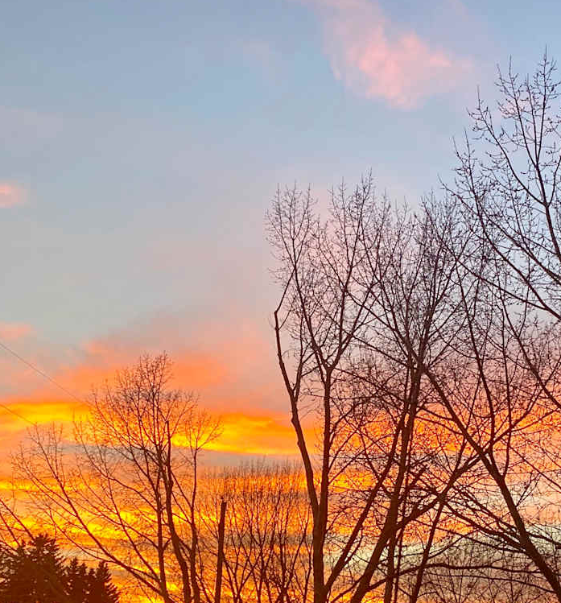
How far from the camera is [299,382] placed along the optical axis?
2411cm

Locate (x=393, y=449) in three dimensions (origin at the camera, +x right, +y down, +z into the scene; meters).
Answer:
(2.29, 3.00, 18.53)

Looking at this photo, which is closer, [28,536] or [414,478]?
[414,478]

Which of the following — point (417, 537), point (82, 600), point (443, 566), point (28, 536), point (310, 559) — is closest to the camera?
point (443, 566)

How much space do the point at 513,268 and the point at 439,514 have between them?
5084mm

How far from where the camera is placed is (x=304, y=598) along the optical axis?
23175 millimetres

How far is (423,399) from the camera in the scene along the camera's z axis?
15443 millimetres

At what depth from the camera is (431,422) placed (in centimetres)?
1342

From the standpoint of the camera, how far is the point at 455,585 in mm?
14869

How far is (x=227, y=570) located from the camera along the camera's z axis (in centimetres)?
2651

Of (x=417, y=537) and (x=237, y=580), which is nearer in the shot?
(x=417, y=537)

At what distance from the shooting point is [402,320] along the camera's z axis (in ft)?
59.8

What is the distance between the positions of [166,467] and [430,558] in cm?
1341

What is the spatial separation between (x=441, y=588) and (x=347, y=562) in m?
6.73

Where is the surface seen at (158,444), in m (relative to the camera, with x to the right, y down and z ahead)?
(-3.76, 4.46, 28.73)

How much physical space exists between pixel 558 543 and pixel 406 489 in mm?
2154

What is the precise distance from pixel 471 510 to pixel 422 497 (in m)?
1.21

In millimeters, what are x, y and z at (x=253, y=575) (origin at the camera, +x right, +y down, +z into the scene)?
(-761, 7660, 25630)

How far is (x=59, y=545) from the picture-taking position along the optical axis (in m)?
29.6

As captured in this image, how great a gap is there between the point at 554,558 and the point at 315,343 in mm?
12630

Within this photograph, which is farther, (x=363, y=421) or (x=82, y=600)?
(x=82, y=600)

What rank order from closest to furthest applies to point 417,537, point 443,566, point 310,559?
point 443,566 < point 417,537 < point 310,559

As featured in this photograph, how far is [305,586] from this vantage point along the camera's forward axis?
76.8ft
